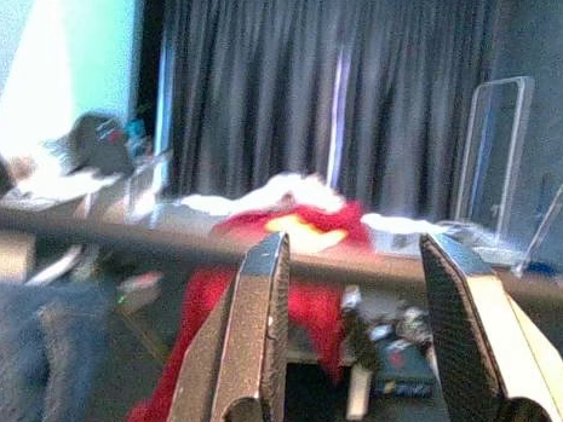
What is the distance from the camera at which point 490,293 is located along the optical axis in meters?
0.08

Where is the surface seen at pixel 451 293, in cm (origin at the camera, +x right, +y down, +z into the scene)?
(3.0, 1.4, 8.6)

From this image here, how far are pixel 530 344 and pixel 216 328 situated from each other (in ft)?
0.16

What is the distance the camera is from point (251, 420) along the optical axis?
0.224 ft

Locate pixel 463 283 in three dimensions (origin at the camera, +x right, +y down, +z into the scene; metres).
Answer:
(0.031, 0.013, 0.084)

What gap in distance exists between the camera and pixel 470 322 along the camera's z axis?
77 mm

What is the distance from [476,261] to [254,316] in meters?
0.04

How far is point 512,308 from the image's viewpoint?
0.08 meters

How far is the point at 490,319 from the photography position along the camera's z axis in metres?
0.07

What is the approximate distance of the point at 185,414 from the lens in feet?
0.23

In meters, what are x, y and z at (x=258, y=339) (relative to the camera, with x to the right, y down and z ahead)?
(-0.003, 0.019, 0.074)

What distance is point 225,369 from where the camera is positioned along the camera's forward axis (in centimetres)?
7.2

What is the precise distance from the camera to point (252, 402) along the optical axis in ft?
0.22

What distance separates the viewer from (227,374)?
7.1 centimetres
